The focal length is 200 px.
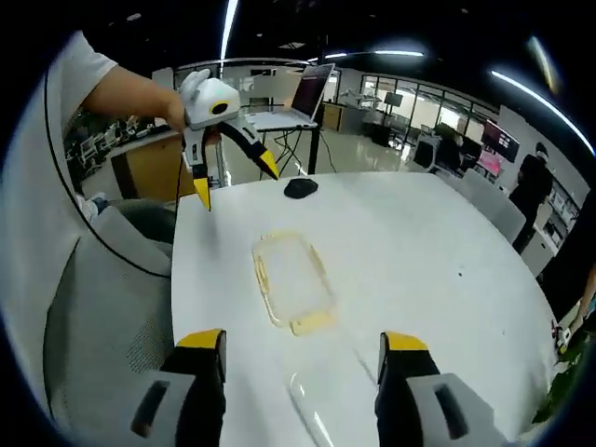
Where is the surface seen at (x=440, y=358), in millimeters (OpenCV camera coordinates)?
(239, 203, 219)

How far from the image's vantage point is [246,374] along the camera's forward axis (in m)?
0.205

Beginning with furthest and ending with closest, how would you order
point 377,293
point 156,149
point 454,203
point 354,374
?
point 156,149
point 454,203
point 377,293
point 354,374

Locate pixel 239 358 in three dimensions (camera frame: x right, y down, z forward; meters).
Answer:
(-0.080, 0.163, 0.221)

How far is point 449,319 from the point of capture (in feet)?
0.892

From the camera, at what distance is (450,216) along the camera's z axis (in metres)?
0.553

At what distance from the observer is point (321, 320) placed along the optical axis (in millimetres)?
275

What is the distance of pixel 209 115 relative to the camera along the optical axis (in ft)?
0.683

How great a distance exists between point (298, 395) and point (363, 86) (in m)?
6.528

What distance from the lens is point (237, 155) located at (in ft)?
8.956

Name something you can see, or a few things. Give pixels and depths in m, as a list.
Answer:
- black mouse [300, 187]: 0.519 m
- open laptop [303, 102]: 0.660 m

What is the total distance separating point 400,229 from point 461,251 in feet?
0.706

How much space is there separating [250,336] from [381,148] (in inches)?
182.69

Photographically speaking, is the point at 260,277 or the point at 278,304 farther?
the point at 260,277

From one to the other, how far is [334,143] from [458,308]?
3873mm

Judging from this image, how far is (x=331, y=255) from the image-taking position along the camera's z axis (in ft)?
1.230

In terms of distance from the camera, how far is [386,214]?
50.0cm

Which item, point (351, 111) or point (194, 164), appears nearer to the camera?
point (194, 164)
